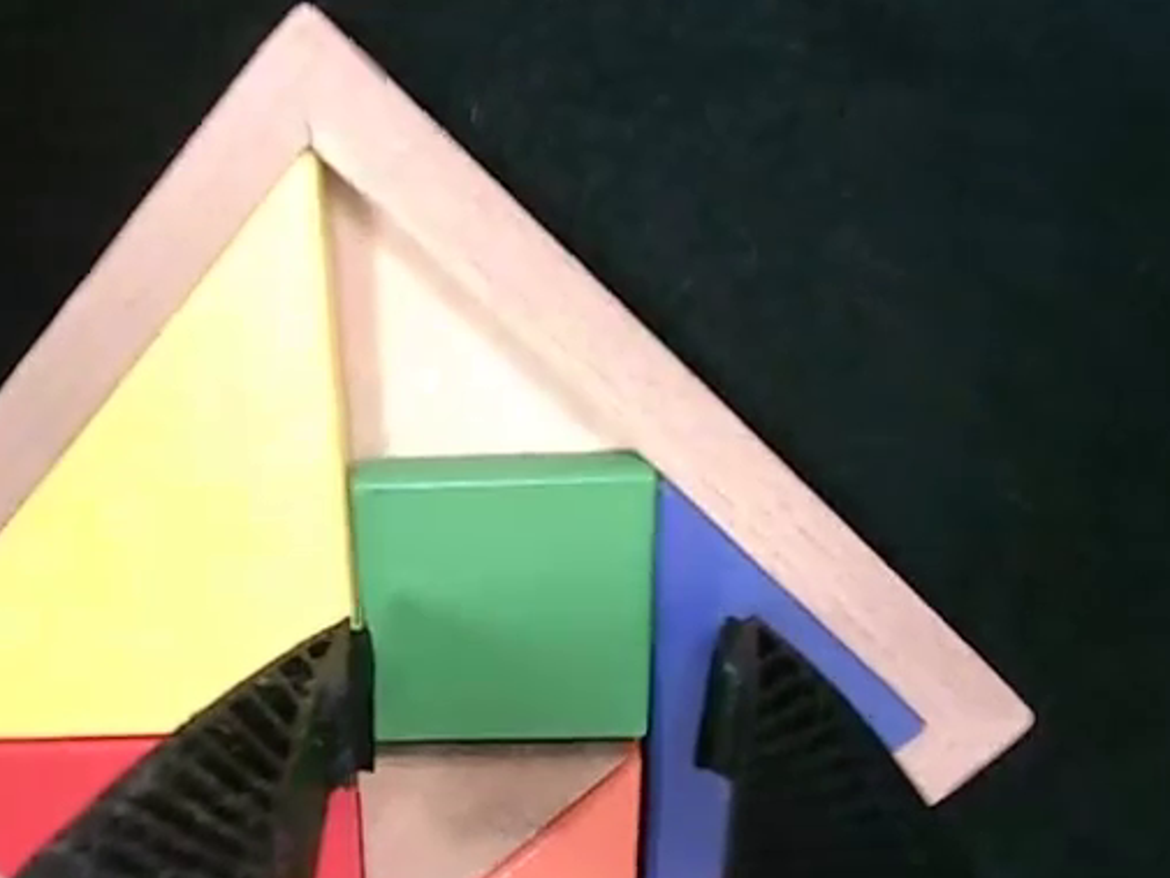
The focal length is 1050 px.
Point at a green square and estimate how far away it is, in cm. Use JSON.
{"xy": [506, 589], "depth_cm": 13.0}
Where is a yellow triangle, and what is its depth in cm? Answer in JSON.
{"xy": [163, 536], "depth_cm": 12.9}
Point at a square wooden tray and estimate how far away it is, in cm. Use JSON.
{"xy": [647, 388], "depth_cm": 12.4}
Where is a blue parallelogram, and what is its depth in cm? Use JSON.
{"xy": [682, 584], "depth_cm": 13.3}
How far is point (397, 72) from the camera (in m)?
0.117
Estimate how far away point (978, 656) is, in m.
0.141
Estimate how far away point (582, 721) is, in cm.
13.5
